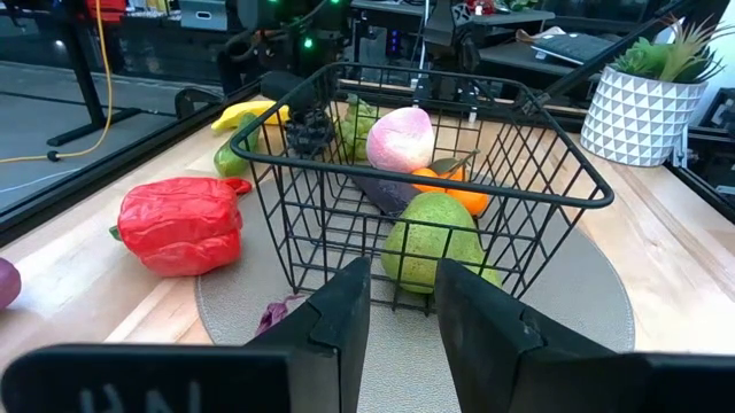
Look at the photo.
- Is the pear seen at x=434, y=239 positioned to the left or right of the gripper in this frame?
- right
- How much does the wrist need to advance for the fingertips to be even with the pear seen at x=434, y=239?
- 0.149 meters
